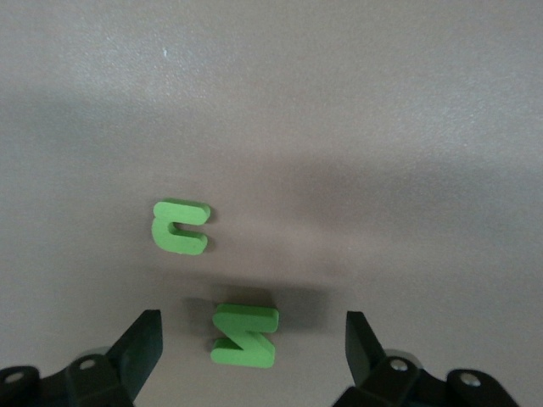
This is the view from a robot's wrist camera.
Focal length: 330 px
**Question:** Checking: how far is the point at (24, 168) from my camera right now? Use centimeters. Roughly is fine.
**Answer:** About 15 centimeters

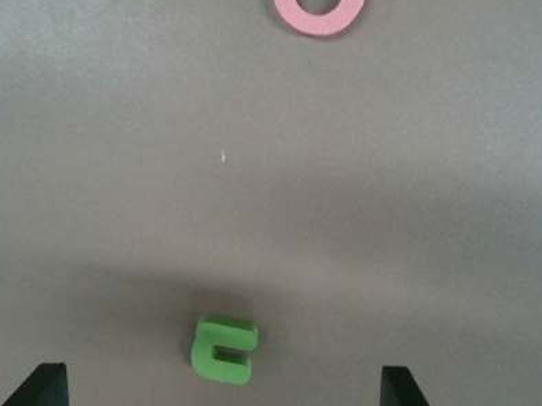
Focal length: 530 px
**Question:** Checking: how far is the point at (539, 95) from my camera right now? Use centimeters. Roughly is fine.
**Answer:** About 20 centimeters

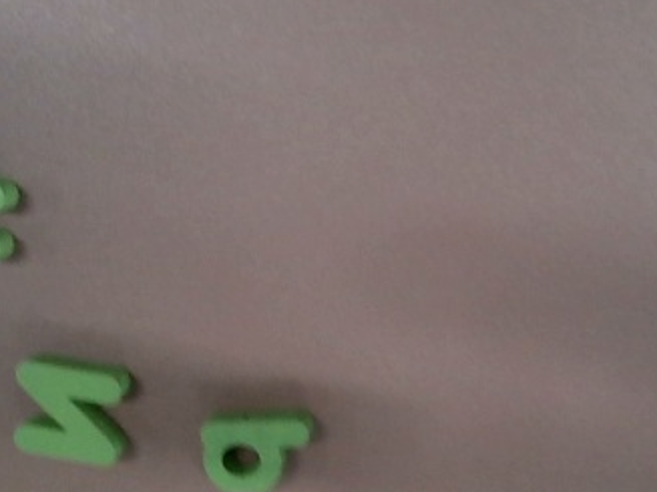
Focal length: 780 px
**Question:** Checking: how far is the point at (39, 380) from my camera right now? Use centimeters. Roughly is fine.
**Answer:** About 23 centimeters

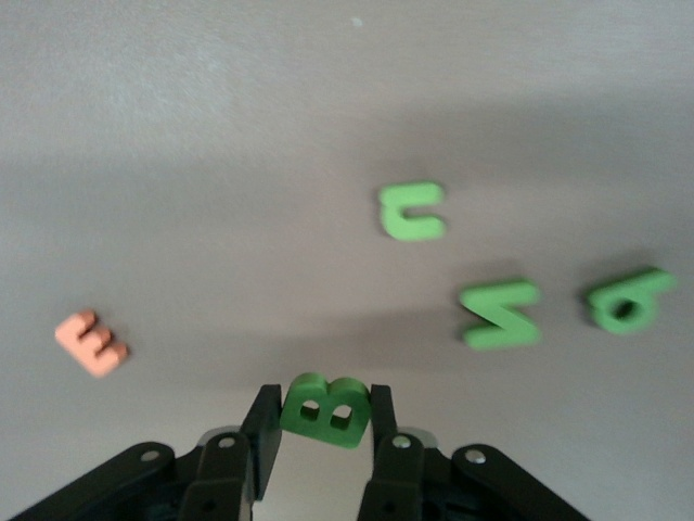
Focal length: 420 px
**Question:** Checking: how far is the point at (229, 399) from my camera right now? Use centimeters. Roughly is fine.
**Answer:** About 23 centimeters

